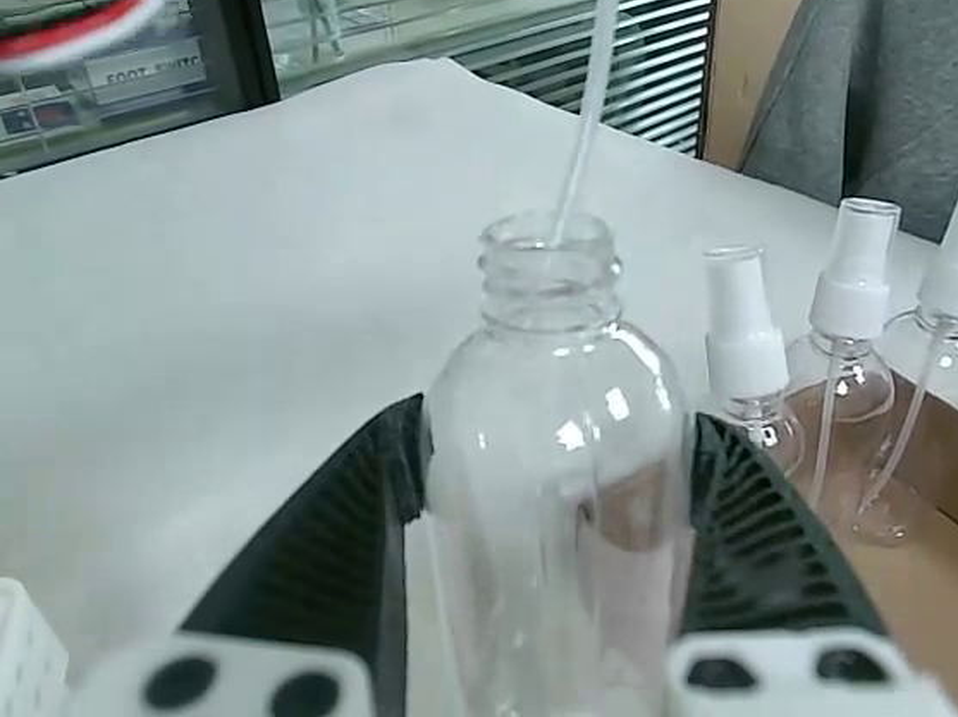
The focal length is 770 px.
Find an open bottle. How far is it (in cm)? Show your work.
Position in the image: (551, 425)
Endpoints: (429, 465), (688, 465)
Size in the image = 688 - 429 = 259 px
True size ≈ 4.3 cm
Depth = focal length * true size / size in the image = 770 * 4.3 / 259 = 12.8 cm
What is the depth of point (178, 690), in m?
0.07
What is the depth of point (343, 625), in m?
0.09
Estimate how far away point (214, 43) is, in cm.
70.8
